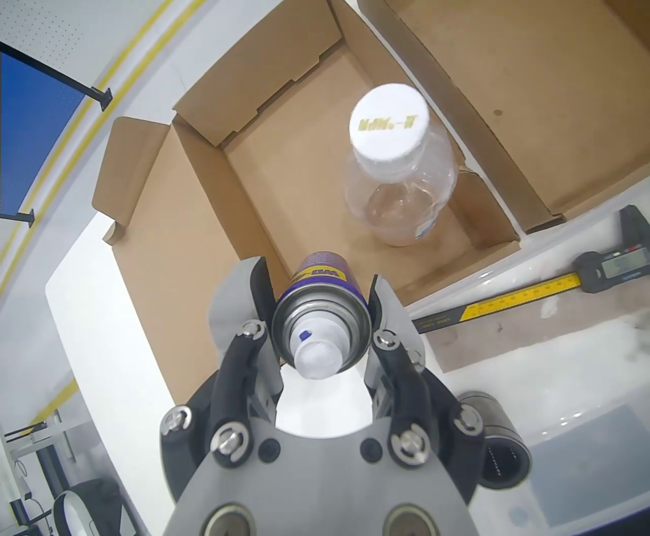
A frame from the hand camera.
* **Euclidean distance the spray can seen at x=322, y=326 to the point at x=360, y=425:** 9.7 inches.
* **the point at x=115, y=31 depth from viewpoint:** 56.7 inches.
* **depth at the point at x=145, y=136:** 11.0 inches.
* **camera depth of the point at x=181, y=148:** 10.8 inches.
